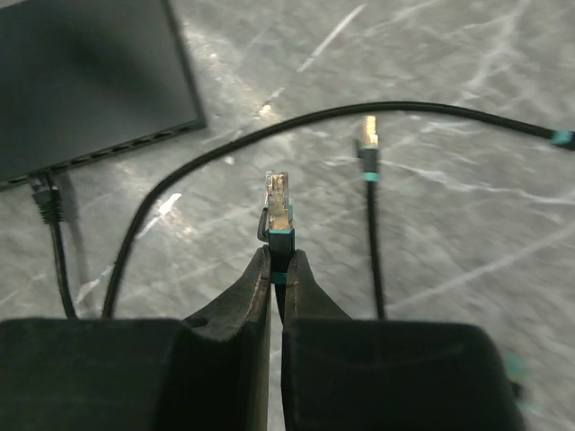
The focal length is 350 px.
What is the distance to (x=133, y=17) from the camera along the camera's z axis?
0.703 ft

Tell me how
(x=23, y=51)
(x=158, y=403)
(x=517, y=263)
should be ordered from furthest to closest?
(x=517, y=263) → (x=23, y=51) → (x=158, y=403)

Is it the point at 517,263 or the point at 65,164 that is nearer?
the point at 65,164

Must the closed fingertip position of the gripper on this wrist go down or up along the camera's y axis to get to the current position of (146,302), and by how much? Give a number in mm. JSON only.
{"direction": "down", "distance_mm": 45}

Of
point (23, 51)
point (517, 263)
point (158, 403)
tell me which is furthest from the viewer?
point (517, 263)

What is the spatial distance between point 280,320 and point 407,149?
0.644 ft

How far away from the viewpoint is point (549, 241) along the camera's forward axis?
0.806ft

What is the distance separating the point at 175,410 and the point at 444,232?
239 millimetres

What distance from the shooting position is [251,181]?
0.245m

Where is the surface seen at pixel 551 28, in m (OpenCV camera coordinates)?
(0.172, -0.124, 0.235)

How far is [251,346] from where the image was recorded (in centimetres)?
6.6

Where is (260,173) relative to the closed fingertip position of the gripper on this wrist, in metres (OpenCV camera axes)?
(-0.018, -0.046, 0.096)

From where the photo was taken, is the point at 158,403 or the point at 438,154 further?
the point at 438,154

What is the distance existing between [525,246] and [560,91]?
108 mm

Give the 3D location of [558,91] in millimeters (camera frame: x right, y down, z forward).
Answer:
(180, -83, 238)

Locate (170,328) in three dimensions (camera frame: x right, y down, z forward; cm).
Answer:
(-1.3, 1.2, 3.6)

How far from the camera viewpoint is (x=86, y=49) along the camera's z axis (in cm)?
21.6

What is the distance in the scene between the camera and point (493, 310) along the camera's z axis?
250 millimetres

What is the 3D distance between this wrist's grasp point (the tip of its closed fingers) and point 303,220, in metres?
0.099

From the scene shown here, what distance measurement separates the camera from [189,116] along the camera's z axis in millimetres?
217

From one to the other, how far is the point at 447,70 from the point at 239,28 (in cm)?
14.4

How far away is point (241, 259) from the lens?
0.250 m

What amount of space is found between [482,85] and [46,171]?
0.297m

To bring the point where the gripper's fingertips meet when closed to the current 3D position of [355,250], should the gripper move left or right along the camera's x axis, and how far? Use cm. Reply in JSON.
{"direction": "right", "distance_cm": 4.8}

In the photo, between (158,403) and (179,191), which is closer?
(158,403)

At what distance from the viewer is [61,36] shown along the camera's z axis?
0.707 ft

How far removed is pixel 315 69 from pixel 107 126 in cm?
13.9
